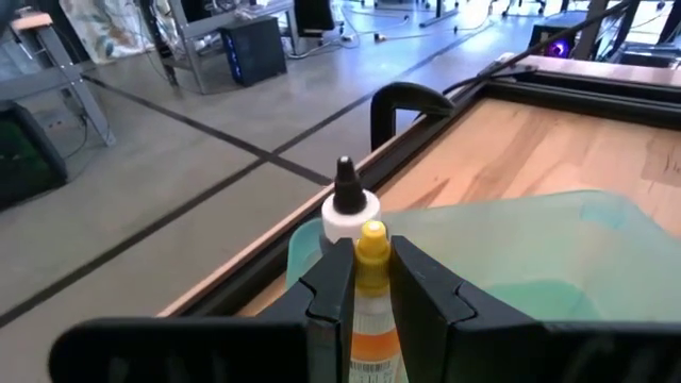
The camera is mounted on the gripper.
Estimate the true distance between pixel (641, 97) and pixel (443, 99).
0.23 metres
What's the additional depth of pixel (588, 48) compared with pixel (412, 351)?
1.25 metres
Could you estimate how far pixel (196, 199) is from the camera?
1.75 metres
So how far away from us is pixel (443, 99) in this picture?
0.38 metres
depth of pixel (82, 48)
3.69 metres
